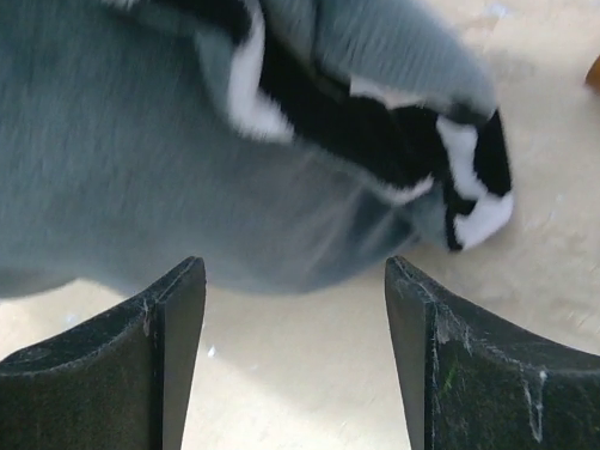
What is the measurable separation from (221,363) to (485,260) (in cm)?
20.1

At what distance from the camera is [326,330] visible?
32.8 centimetres

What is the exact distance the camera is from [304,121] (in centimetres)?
12.7

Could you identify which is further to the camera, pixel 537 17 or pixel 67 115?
pixel 537 17

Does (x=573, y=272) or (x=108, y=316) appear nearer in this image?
(x=108, y=316)

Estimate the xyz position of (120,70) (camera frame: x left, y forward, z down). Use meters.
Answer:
(0.051, 0.131, -0.044)

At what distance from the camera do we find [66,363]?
0.067m

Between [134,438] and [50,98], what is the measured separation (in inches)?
3.73

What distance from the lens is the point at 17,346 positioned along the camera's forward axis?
1.413 feet

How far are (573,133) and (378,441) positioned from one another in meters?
0.234

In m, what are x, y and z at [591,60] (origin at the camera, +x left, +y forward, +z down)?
(-0.199, 0.316, -0.112)

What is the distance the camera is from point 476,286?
299 millimetres

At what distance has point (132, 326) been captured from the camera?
0.296 ft

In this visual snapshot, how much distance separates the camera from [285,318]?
0.342 meters

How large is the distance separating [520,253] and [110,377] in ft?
0.910

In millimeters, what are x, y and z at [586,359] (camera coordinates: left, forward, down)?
(-43, 70, 20)

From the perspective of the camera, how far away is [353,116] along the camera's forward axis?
142mm

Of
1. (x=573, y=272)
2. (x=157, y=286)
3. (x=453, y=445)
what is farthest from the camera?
(x=573, y=272)

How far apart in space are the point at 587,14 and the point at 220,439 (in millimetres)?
397

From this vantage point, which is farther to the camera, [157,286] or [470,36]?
[470,36]

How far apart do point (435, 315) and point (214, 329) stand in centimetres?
28.7

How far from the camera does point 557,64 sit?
32.4 cm

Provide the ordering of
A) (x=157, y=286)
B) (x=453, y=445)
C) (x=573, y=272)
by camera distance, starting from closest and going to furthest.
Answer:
(x=453, y=445) < (x=157, y=286) < (x=573, y=272)
